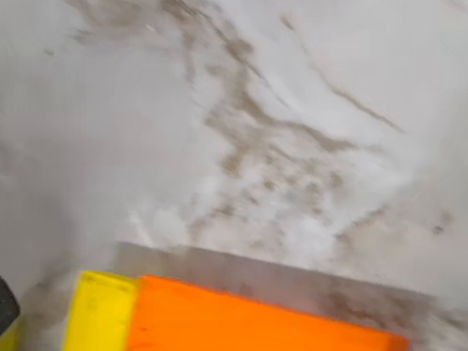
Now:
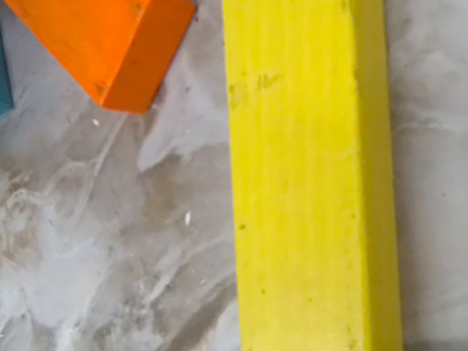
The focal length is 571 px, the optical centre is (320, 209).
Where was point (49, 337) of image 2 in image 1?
out of view
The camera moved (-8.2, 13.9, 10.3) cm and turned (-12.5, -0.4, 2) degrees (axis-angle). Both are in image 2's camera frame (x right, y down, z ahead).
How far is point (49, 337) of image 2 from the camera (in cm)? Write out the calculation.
In image 1: out of view, so can't triangulate
Depth ≈ 16.4 cm
